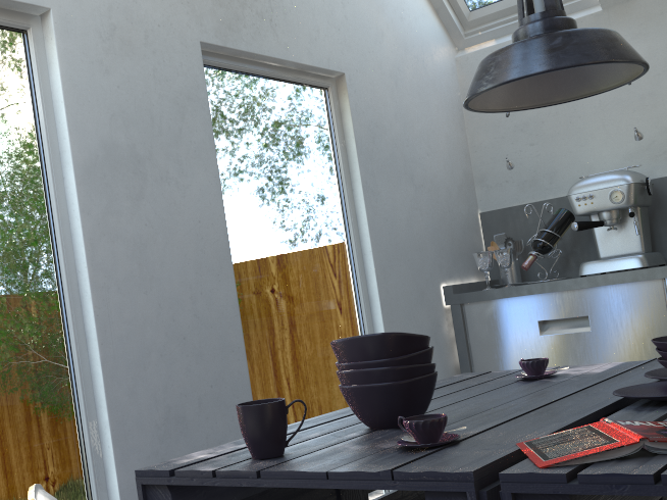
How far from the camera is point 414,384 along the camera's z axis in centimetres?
192

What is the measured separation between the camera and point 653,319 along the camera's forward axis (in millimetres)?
4056

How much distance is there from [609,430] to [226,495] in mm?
827

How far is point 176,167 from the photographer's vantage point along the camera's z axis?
124 inches

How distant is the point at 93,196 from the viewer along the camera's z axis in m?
2.80

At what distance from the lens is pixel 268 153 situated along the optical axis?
3.72m

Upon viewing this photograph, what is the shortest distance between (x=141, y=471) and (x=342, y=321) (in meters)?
2.21

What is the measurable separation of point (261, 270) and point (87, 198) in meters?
0.95

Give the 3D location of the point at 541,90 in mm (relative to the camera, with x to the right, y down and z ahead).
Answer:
(543, -417, 2432)

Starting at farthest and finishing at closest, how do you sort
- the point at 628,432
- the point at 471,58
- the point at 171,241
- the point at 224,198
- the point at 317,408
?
the point at 471,58 → the point at 317,408 → the point at 224,198 → the point at 171,241 → the point at 628,432

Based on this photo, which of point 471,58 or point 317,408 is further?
point 471,58

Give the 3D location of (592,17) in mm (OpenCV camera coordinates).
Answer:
(1305, -1168, 4721)

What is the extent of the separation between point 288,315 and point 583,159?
1.98m

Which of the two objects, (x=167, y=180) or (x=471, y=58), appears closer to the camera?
(x=167, y=180)

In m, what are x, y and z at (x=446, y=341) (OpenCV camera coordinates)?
(0.55, 0.46, 4.55)

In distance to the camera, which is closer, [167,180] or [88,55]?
[88,55]

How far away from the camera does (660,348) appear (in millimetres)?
2116

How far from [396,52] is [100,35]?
6.57 feet

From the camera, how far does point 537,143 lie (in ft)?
16.1

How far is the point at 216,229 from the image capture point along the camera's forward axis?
326 centimetres

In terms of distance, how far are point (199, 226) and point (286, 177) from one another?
70 centimetres

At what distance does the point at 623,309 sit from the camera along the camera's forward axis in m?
4.13

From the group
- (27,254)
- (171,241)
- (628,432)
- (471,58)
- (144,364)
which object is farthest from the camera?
(471,58)
